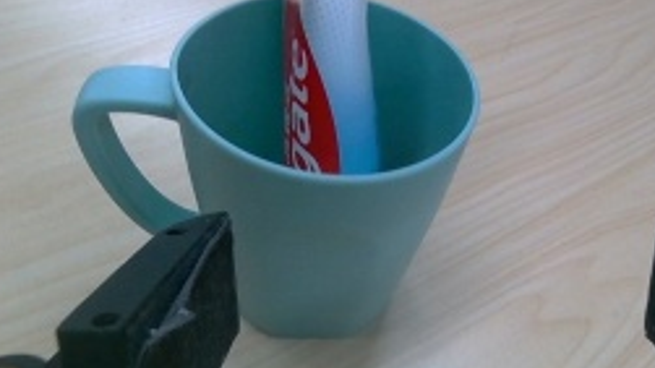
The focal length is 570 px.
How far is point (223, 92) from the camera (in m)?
0.187
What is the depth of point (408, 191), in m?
0.147
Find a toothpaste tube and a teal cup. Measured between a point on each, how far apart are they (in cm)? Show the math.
Toothpaste tube: pixel (327, 121), depth ~ 16.4 cm
Teal cup: pixel (330, 228), depth ~ 15.2 cm
Gap across the image ~ 3.1 cm
Depth gap = 16.4 - 15.2 = 1.2 cm
Straight-line distance = sqrt(gap across the image**2 + depth gap**2) = sqrt(3.1**2 + 1.2**2) = 3.3 cm
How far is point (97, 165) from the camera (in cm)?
17.7
